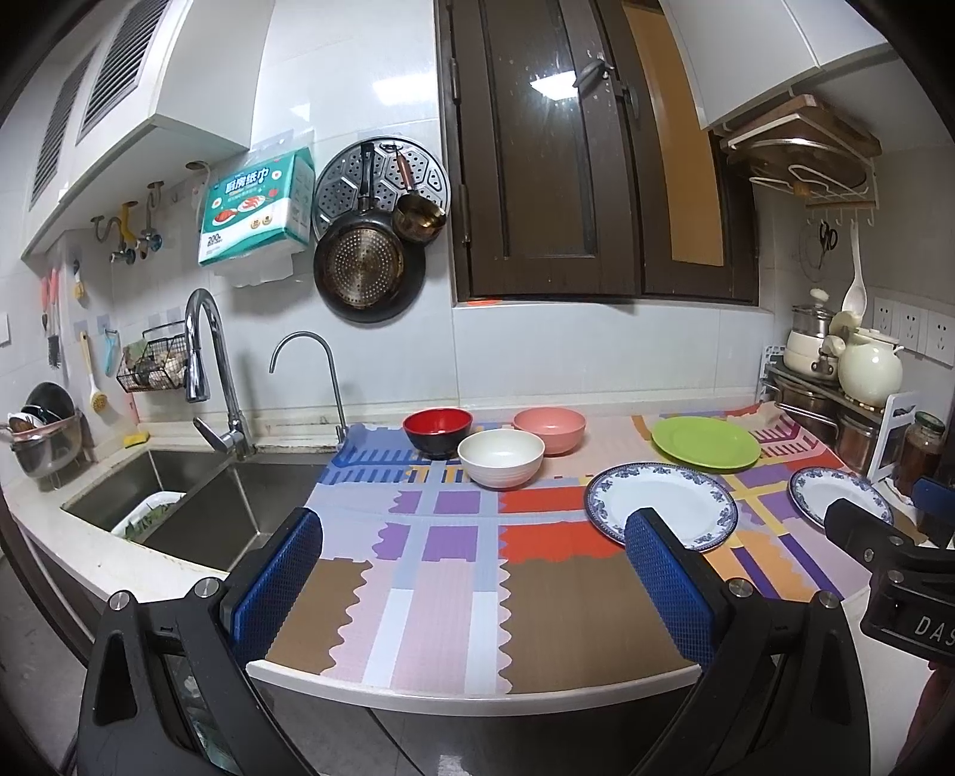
How wide is the red bowl at (x=433, y=437), so I know how far to open the claw? No need to be exact. Write numbers in words.
four inches
What depth does the camera see the white bowl at (x=515, y=451) at? No need to be exact. Write numbers in words.
twenty-three inches
How much distance separates the camera from the green plate at (x=708, y=443)? No need to be exact. Write numbers in words.
twenty-three inches
Next: the red bowl at (x=433, y=437) or the big blue-patterned plate at (x=691, y=502), which is closer to the camera?
the big blue-patterned plate
